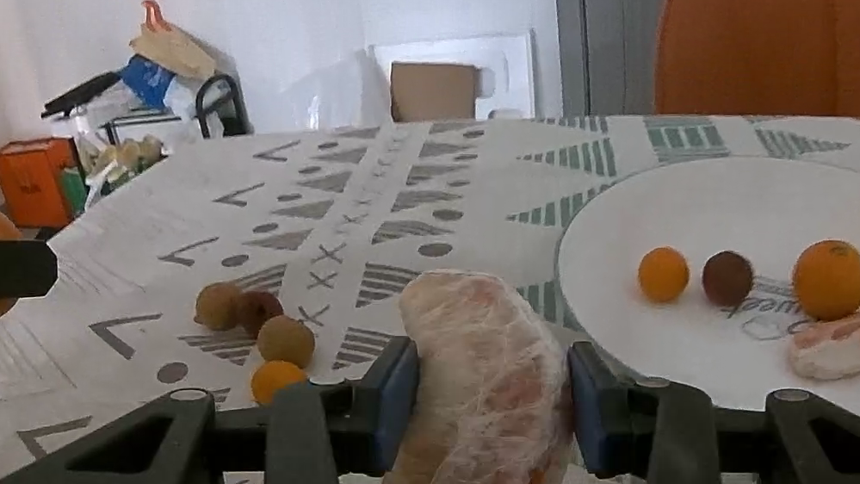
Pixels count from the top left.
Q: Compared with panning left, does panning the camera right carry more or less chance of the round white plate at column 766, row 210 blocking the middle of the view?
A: more
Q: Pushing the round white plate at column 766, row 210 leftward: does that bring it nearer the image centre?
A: yes
